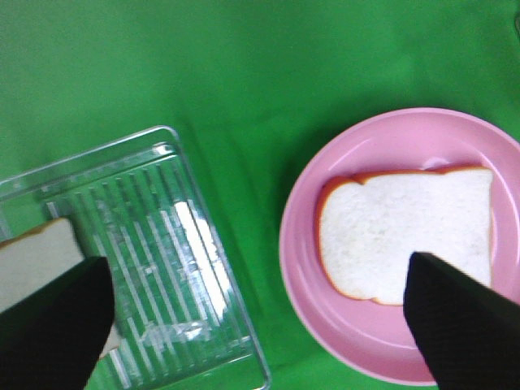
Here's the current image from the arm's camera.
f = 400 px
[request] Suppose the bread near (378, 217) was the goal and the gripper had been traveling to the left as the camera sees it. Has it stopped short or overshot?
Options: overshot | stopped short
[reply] overshot
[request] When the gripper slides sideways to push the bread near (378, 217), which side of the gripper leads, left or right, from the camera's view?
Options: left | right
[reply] right
